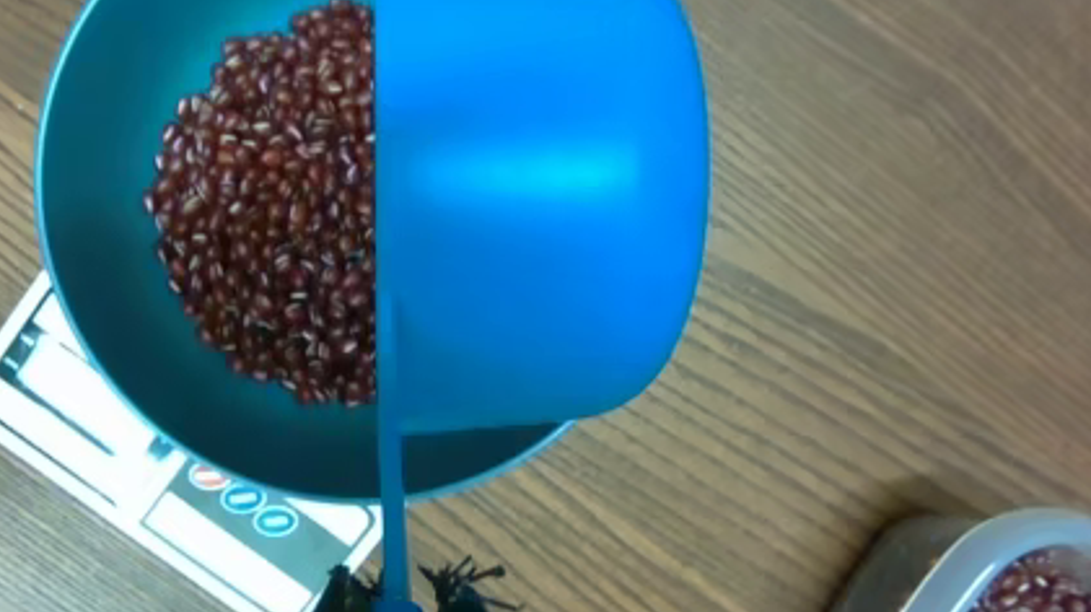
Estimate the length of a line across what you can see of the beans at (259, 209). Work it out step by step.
True size ≈ 10.9 cm
Edge pixels: (259, 37), (259, 379)
Size in pixels = 379 - 37 = 342 px
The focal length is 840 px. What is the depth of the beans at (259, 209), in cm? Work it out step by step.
Depth = focal length * true size / size in pixels = 840 * 10.9 / 342 = 26.8 cm
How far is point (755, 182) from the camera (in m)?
0.333
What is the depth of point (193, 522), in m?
0.307
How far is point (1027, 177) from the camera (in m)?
0.342
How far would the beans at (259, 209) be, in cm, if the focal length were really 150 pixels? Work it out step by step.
Depth = focal length * true size / size in pixels = 150 * 10.9 / 342 = 4.8 cm
